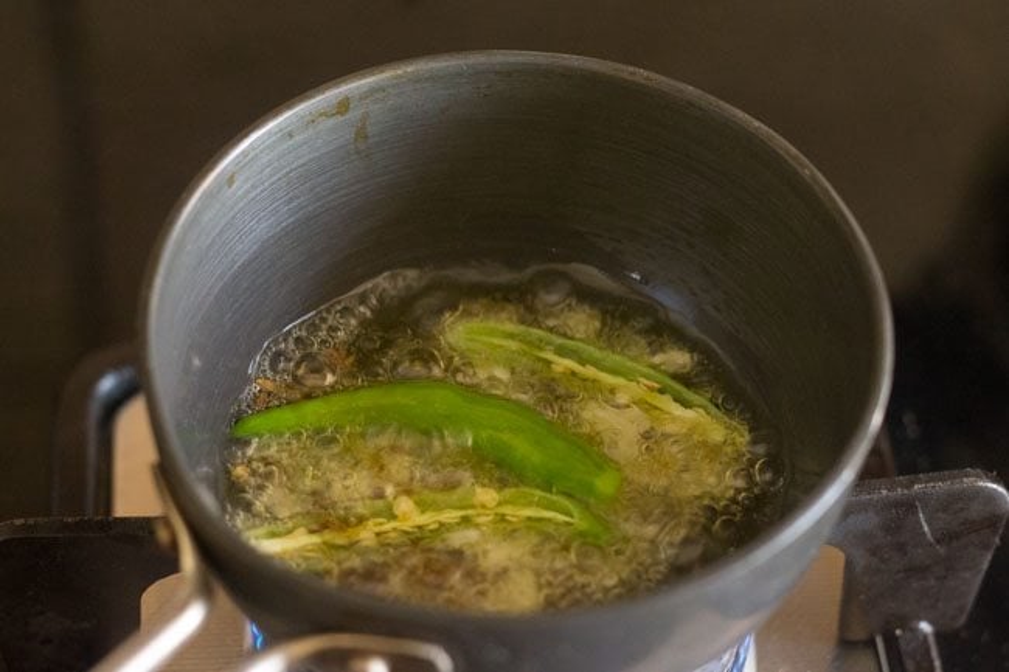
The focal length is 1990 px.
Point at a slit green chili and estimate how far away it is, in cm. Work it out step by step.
Position in the image: (458, 427)
Opposite edges: (238, 421), (617, 467)
Size in pixels = sqrt((617 - 238)^2 + (467 - 421)^2) = 382 px
True size: about 7.6 cm
Distance from the camera = focal length * true size / size in pixels = 1990 * 7.6 / 382 = 39.6 cm
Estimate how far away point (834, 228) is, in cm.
36.7
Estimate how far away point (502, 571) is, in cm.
37.0
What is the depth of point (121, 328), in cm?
49.7
